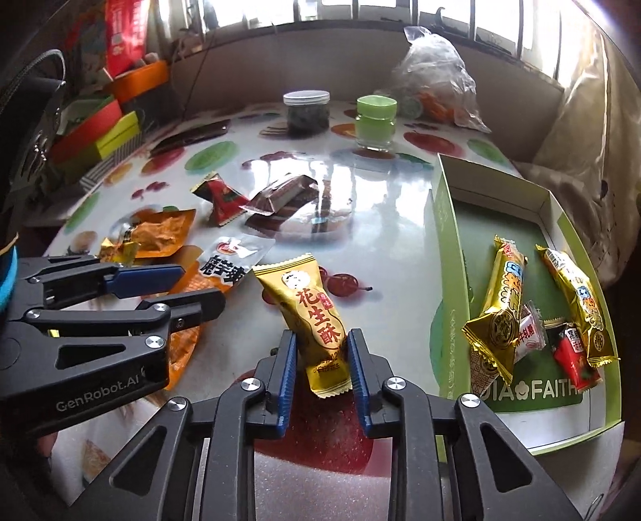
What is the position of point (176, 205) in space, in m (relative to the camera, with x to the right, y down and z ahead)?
(-0.157, -0.074, 0.231)

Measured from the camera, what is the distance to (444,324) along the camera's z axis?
0.134m

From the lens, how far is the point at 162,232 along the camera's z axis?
0.630 feet

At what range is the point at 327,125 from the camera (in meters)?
0.335

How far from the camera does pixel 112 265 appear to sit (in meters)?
0.113

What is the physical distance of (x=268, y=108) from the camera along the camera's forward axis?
0.456 metres

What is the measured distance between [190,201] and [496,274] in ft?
0.928

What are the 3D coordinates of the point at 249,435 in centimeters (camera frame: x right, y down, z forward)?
(-2.1, 4.9, 6.1)

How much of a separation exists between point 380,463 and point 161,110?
0.873 meters

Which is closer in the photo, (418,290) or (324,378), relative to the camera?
(324,378)

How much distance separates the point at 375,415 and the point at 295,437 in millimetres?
60

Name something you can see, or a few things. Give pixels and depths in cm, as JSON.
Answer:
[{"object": "gold peanut-candy pack", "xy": [310, 321], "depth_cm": 11.8}, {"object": "green box", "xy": [448, 248], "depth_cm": 14.8}]

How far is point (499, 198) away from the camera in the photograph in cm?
20.4

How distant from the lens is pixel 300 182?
0.709 ft

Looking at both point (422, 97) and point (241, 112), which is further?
point (241, 112)

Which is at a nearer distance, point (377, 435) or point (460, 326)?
point (377, 435)

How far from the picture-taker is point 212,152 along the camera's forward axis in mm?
314

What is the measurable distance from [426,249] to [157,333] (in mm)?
177
